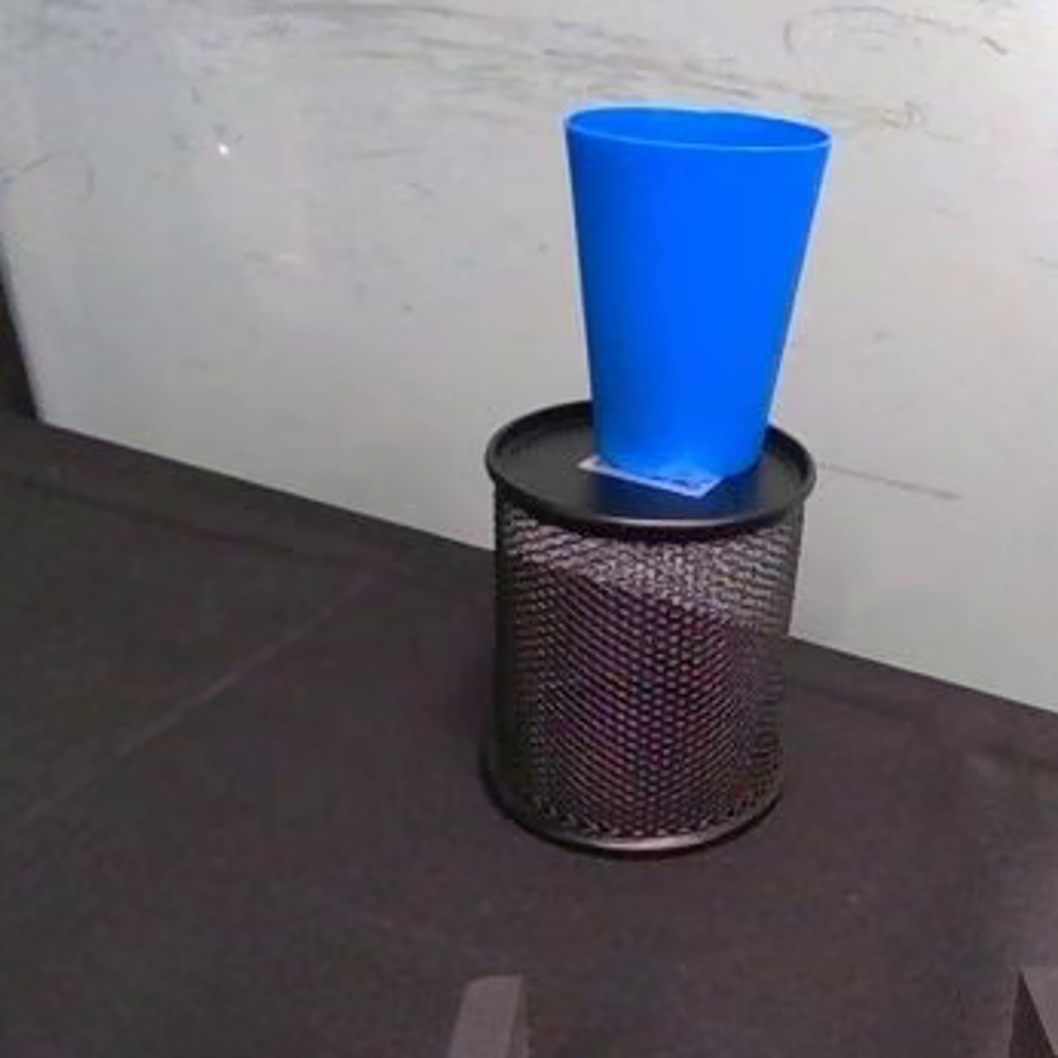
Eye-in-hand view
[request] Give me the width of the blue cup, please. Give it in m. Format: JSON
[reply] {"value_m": 0.049}
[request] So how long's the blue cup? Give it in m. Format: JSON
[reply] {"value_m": 0.093}
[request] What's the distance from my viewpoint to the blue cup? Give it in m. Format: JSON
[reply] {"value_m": 0.254}
